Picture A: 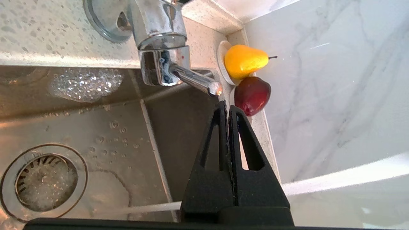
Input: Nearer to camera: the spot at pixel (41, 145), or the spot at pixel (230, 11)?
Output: spot at pixel (41, 145)
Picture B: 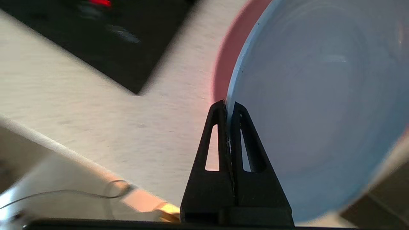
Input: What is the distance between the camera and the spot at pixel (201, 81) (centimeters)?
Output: 20.2
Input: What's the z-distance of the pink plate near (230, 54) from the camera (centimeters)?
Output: 19.4
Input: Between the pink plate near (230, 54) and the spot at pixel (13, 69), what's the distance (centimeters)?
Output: 19.7
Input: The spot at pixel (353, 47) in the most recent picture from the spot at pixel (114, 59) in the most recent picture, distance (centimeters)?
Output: 20.3
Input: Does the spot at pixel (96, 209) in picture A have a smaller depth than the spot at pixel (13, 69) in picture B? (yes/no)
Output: No.
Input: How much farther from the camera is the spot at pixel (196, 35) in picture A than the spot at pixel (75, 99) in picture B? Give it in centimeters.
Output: 17.7
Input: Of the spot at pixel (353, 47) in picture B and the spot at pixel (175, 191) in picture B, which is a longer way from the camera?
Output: spot at pixel (175, 191) in picture B
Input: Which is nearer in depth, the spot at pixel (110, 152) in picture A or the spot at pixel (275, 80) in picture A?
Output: spot at pixel (110, 152) in picture A
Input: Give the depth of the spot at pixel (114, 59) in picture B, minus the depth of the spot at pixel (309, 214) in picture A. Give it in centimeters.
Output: -34.0
